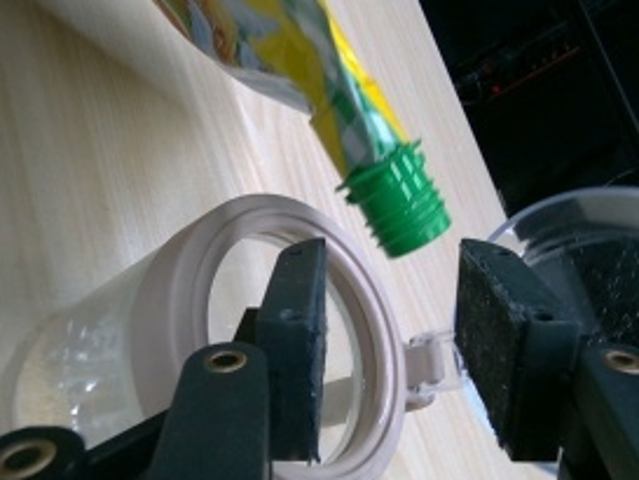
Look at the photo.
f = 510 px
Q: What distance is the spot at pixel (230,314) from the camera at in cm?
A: 23.3 centimetres or so.
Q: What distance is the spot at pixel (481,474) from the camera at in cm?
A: 33.2 centimetres or so.
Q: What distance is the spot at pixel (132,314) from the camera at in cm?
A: 11.3 centimetres or so.
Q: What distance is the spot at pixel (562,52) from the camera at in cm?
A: 180.9 centimetres or so.
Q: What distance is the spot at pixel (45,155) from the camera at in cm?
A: 19.9 centimetres or so.
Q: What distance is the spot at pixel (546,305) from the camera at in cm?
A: 7.5 centimetres or so.
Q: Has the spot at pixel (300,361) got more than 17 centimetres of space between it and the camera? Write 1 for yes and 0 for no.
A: 0
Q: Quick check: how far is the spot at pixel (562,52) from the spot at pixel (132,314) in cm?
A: My estimate is 205.6 centimetres.
